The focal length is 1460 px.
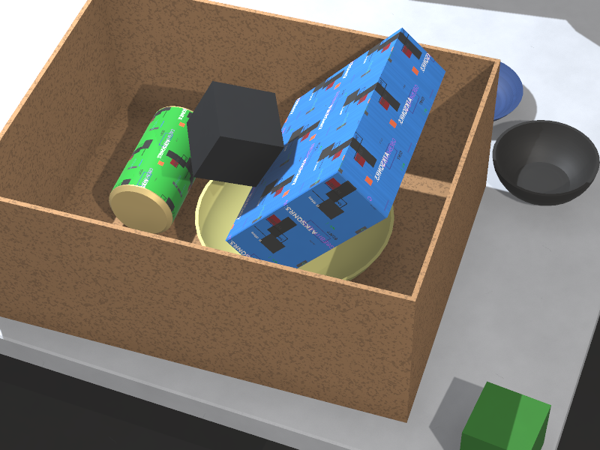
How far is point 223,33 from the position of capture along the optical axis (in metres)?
1.432

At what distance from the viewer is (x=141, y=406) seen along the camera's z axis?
2419 millimetres

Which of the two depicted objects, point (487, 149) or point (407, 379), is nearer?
point (407, 379)

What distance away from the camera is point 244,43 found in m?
1.434

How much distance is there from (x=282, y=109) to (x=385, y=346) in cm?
35.6

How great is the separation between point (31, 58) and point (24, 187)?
297mm

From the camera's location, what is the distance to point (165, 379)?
52.06 inches

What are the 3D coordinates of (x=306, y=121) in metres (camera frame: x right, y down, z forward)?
(0.006, -0.096, 1.359)

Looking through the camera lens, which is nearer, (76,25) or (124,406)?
(76,25)

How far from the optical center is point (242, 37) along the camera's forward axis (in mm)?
1428

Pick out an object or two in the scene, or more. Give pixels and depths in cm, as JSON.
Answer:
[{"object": "bowl", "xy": [545, 162], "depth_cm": 149.1}, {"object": "can", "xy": [156, 174], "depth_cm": 140.1}]

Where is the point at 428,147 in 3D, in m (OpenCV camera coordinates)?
(0.128, -0.077, 1.456)

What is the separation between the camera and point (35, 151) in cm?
136.8

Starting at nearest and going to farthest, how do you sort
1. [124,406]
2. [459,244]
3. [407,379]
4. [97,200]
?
1. [407,379]
2. [459,244]
3. [97,200]
4. [124,406]

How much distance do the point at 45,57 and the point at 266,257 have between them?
46.3cm

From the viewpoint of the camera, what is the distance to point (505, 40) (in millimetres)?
1624

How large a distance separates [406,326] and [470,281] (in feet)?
0.726

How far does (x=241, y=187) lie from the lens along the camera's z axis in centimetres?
144.0
